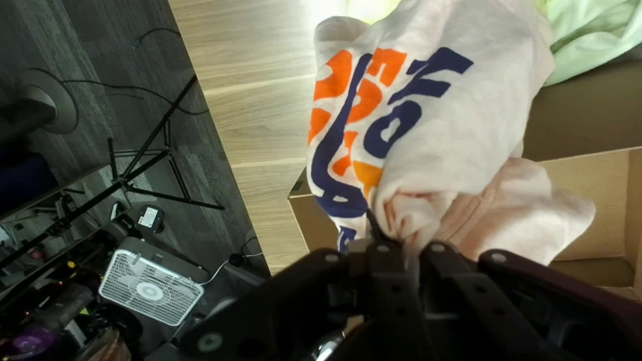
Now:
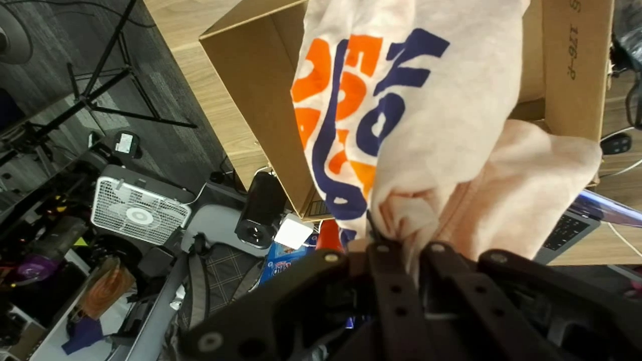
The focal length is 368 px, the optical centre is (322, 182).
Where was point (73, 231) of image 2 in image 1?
[78, 301]
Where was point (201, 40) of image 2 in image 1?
[290, 199]
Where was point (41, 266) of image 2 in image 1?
[39, 340]
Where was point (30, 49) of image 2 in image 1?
[76, 122]
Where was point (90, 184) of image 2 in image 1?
[106, 254]
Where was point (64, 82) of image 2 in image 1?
[101, 154]
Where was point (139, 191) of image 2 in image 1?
[155, 267]
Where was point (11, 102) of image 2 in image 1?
[45, 167]
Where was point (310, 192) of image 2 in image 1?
hidden
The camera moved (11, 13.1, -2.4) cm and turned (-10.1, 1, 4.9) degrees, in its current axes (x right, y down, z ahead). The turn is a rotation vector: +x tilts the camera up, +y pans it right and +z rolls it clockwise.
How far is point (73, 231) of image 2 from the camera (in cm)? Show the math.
In image 1: (78, 301)
Lens distortion: small
Corrected for the turn = (78, 301) rotated by (10.1, -1, -4.9) degrees = (88, 253)
Parallax in y = 253 - 231 = 22 px
Pixels from centre = 253 - 182 = 71 px
Depth = (focal length * move down - pixels from centre * move ahead) / parallax = (368 * 13.1 - 71 * (-2.4)) / 22 = (4820.8 - (-170.4)) / 22 = 4991.2 / 22 = 226.9 cm
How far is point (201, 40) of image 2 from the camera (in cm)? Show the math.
In image 1: (290, 199)
Lens distortion: small
Corrected for the turn = (290, 199) rotated by (10.1, -1, -4.9) degrees = (282, 137)
Parallax in y = 137 - 40 = 97 px
Pixels from centre = 137 - 182 = -45 px
Depth = (focal length * move down - pixels from centre * move ahead) / parallax = (368 * 13.1 - (-45) * (-2.4)) / 97 = (4820.8 - 108) / 97 = 4712.8 / 97 = 48.6 cm
